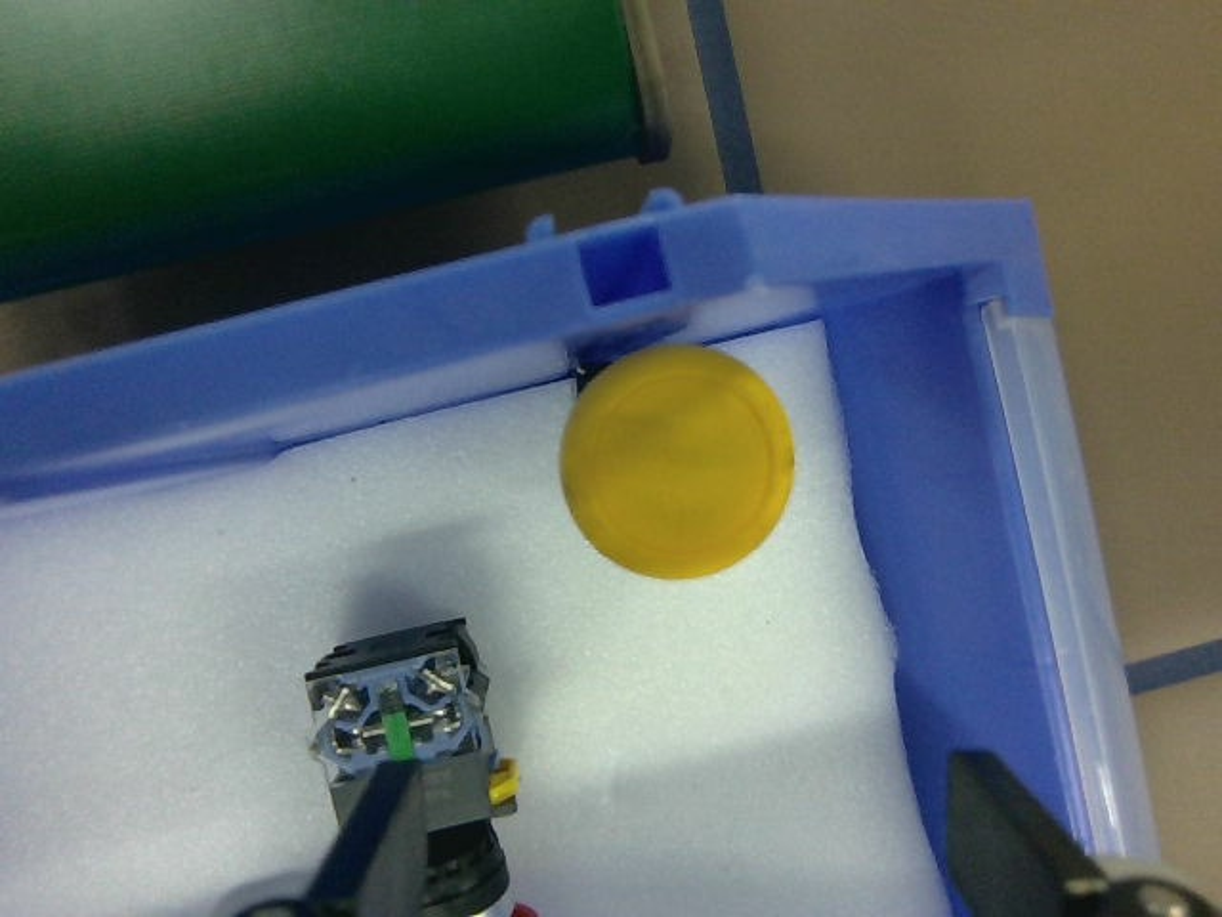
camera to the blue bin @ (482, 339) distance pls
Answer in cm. 11 centimetres
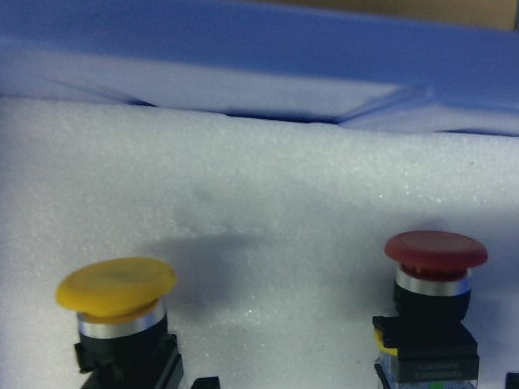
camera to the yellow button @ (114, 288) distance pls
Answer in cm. 16 centimetres
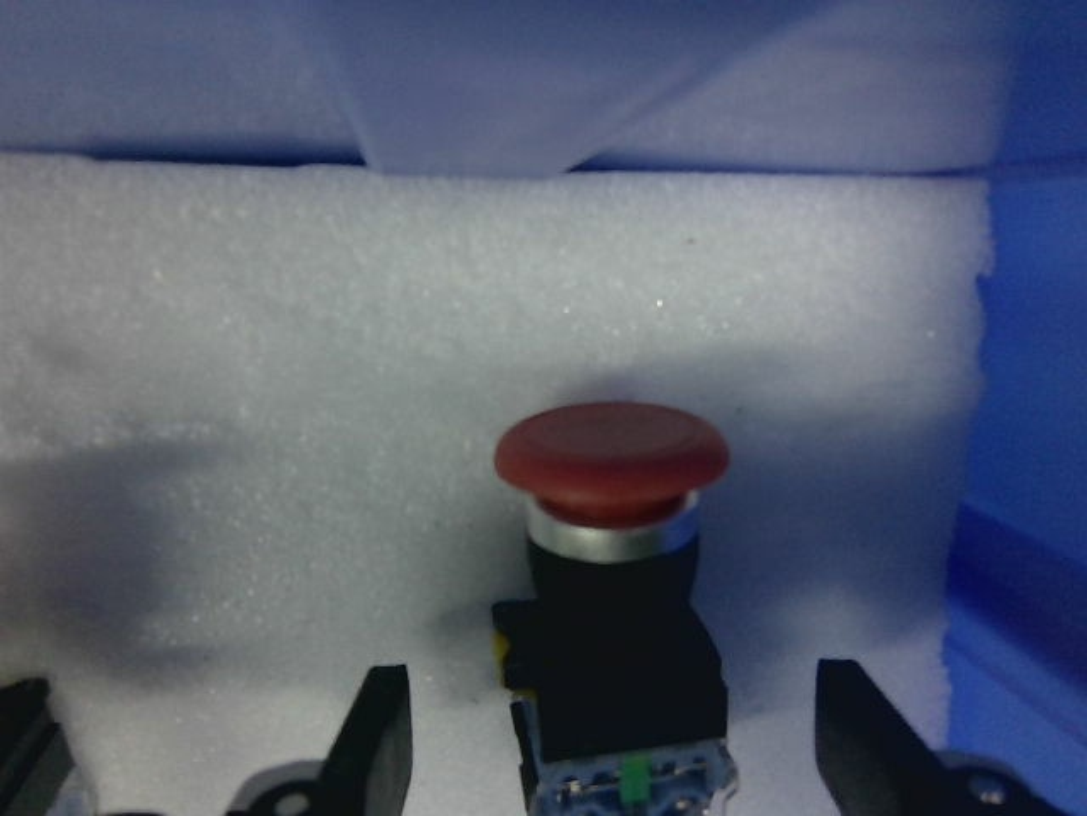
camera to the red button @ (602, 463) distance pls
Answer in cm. 13 centimetres
